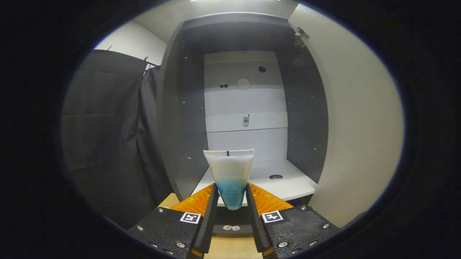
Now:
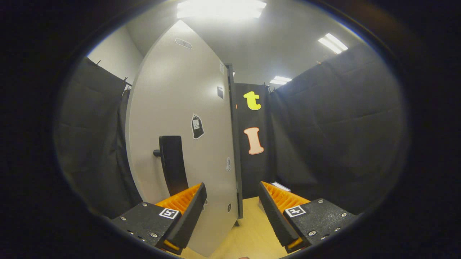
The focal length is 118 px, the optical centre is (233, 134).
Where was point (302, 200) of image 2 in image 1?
on the gripper
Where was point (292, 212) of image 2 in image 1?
on the gripper
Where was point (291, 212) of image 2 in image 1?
on the gripper
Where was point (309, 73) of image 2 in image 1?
out of view
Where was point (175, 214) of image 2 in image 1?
on the gripper
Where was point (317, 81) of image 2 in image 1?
out of view
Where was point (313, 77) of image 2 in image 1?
out of view
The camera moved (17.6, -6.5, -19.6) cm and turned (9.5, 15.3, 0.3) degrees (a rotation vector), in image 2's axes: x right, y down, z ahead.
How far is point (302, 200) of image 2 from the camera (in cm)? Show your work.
Same point in image 1: it moves with the camera, so can't triangulate
Depth by eye: about 8.1 cm
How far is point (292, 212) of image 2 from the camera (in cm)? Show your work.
Same point in image 1: it moves with the camera, so can't triangulate
Depth by eye: about 6.4 cm
